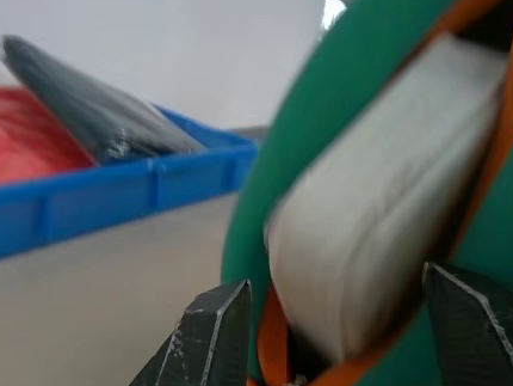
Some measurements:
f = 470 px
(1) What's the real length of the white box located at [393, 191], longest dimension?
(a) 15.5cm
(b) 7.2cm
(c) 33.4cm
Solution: (b)
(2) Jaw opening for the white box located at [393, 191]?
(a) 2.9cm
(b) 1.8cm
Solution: (a)
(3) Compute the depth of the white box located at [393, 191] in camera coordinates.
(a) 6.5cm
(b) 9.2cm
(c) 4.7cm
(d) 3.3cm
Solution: (b)
